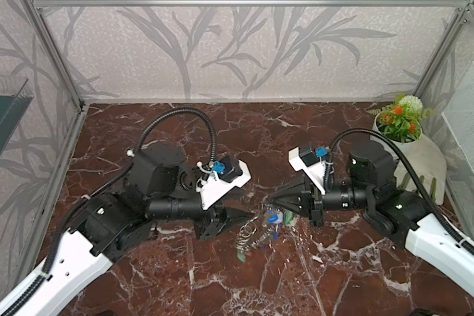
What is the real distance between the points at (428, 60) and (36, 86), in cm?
123.1
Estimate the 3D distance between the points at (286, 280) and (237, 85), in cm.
65.6
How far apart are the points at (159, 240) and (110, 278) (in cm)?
14.5
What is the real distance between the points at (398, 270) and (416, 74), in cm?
67.2
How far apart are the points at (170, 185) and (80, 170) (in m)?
0.652
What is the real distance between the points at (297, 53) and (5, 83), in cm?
83.5
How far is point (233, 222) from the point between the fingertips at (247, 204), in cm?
4.6
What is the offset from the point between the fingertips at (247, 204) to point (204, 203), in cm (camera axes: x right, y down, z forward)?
-7.3, -1.6, -6.9
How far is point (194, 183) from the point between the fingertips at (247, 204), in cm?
10.5
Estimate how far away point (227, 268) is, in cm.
87.6
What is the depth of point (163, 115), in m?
0.489
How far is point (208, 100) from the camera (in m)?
1.271
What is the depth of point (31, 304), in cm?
41.3
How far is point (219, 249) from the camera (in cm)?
90.7
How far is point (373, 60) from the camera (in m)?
1.168
